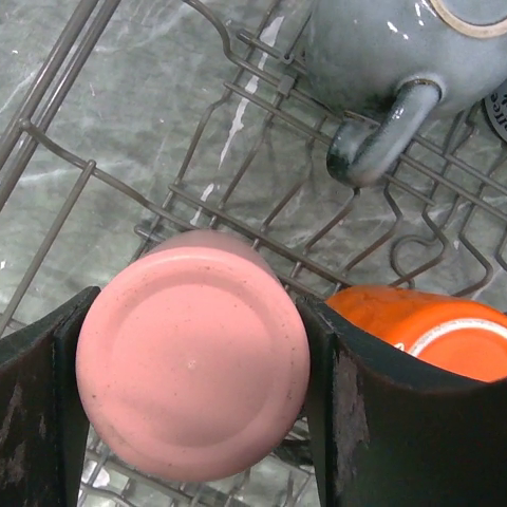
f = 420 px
The pink tumbler is approximately 6.0 centimetres in width.
